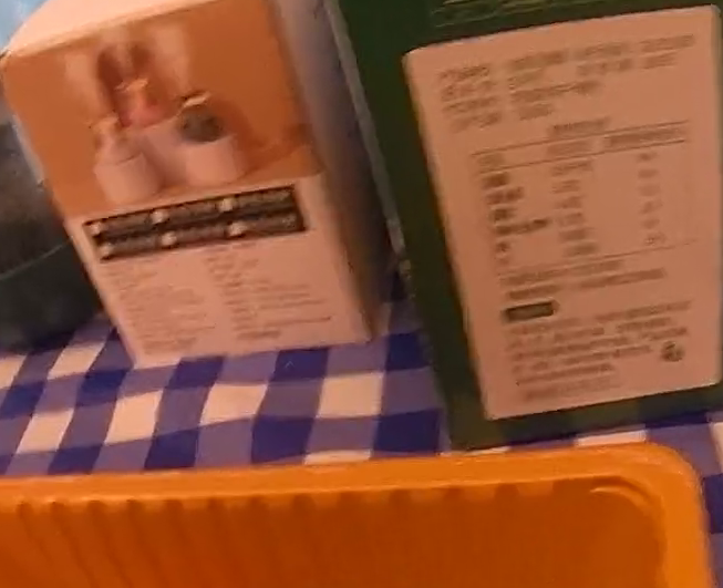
Query: At what distance from the camera does the spot at (328, 260) appear in m? Digits only.
Result: 0.38
Query: Less than 0.1 meters from the camera: is that where the spot at (625, 408) is? Reply YES or NO.
Result: NO
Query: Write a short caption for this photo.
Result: Two printed boxes behind an orange container
Query: More than 0.52 meters between the camera and the spot at (178, 258)? Reply YES or NO.
Result: NO
Query: I want the depth gap: how far behind the tray at (313, 512) is the spot at (82, 193) in m? Digits only.
Result: 0.13
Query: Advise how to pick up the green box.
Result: Grip it gently by its opposite sides so the box isn't crushed, and lift it straight up.
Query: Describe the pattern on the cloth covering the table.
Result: It has a blue and white checkered pattern.
